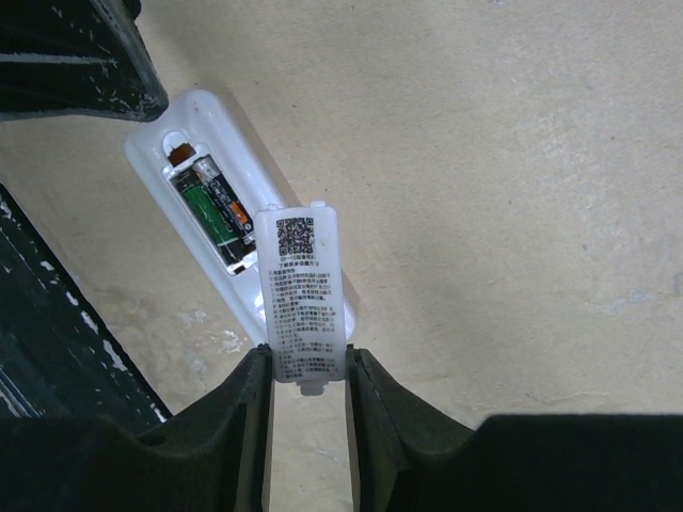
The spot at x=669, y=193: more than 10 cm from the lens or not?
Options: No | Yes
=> Yes
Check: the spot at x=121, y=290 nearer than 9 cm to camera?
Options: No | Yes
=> No
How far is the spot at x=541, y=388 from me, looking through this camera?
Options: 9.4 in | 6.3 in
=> 9.4 in
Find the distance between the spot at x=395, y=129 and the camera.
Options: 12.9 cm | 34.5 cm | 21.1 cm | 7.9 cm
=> 21.1 cm
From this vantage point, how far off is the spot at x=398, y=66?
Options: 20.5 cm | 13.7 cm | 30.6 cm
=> 20.5 cm
